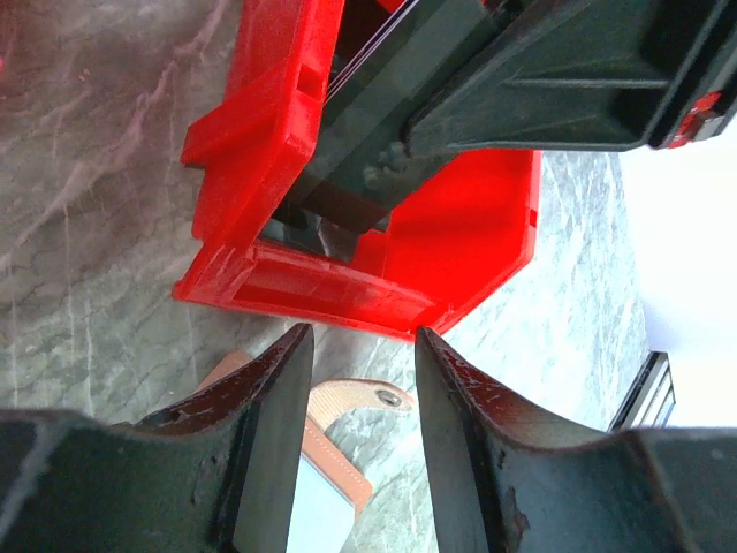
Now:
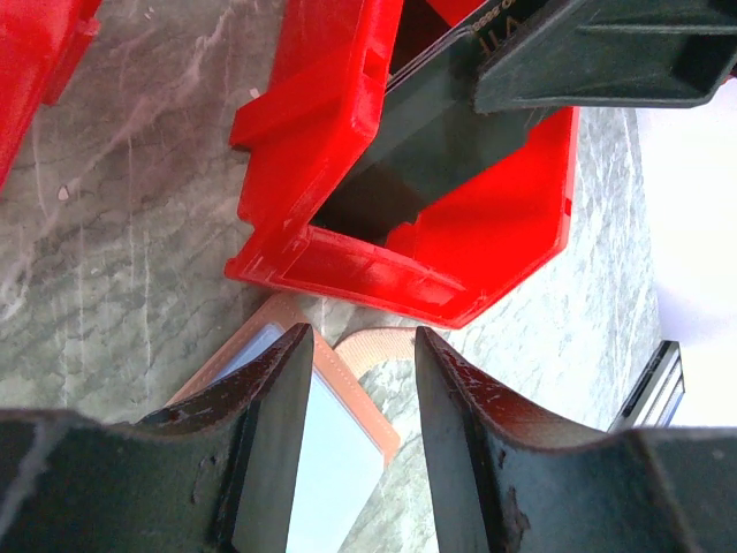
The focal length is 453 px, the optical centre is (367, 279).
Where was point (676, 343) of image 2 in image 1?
[665, 354]
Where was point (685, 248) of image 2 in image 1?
[669, 260]
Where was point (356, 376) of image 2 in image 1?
[322, 426]
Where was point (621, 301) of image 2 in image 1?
[605, 318]
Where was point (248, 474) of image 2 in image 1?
on the gripper
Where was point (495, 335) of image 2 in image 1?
hidden
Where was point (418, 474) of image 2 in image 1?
[394, 518]
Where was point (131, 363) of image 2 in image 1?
hidden
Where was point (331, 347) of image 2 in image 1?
hidden
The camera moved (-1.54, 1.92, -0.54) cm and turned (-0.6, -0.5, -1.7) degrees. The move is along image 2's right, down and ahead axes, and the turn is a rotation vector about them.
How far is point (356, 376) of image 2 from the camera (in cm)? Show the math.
In image 1: (322, 426)
Lens distortion: small
Corrected for the turn = (322, 426) rotated by (0.6, 0.5, 1.7) degrees = (322, 419)
Disparity in y = 419 - 376 = 43 px
Pixels from centre = 419 - 279 = 140 px
Depth = (focal length * move down - pixels from centre * move ahead) / disparity = (453 * 1.92 - 140 * (-0.54)) / 43 = (869.76 - (-75.6)) / 43 = 945.36 / 43 = 22.0 cm
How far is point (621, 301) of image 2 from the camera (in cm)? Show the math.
In image 1: (605, 318)
Lens distortion: small
Corrected for the turn = (605, 318) rotated by (0.6, 0.5, 1.7) degrees = (609, 321)
Disparity in y = 321 - 301 = 20 px
Pixels from centre = 321 - 279 = 42 px
Depth = (focal length * move down - pixels from centre * move ahead) / disparity = (453 * 1.92 - 42 * (-0.54)) / 20 = (869.76 - (-22.68)) / 20 = 892.44 / 20 = 44.6 cm
